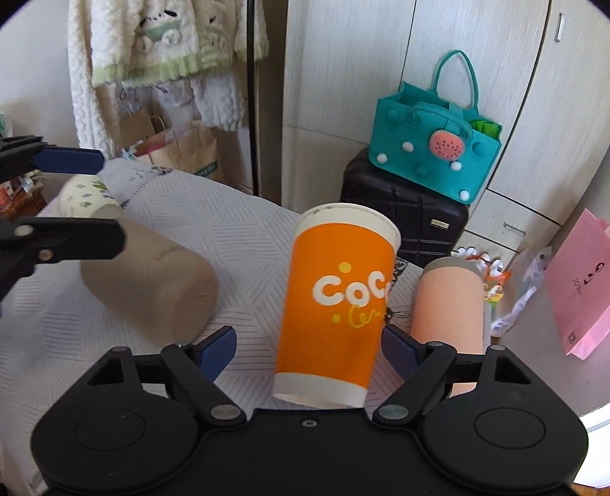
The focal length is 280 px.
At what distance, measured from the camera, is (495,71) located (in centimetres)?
48.8

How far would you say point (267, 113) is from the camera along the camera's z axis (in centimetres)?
103.1

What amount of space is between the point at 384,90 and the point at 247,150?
2.197 feet

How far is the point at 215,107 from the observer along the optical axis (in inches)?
33.85

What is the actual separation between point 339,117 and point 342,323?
0.79m

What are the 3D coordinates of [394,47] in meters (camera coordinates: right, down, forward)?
(0.231, -0.582, 0.564)

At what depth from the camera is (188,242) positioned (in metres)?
0.28

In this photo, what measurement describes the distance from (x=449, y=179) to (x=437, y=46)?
37.0 cm

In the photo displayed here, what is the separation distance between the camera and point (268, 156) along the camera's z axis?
1176 mm

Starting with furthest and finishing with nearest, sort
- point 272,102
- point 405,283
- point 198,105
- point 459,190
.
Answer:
point 272,102 > point 198,105 > point 459,190 > point 405,283

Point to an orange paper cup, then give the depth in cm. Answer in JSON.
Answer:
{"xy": [336, 301], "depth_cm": 17.1}

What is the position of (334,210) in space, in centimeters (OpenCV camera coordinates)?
(2.0, -4.1, 20.9)

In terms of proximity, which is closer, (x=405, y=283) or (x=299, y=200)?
(x=405, y=283)

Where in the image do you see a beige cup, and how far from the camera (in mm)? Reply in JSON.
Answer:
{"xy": [153, 282], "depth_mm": 167}

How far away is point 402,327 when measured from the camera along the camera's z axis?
9.40 inches

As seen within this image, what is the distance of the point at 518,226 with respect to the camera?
0.78 metres

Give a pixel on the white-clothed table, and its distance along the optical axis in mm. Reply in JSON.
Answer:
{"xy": [236, 229], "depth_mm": 293}

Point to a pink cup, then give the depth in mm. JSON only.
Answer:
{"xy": [450, 305], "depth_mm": 190}

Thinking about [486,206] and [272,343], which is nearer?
[272,343]

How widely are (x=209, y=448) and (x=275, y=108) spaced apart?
1.21 m

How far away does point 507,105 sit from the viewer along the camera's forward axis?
0.54 m

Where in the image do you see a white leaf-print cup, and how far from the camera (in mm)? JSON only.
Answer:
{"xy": [86, 195], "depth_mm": 233}
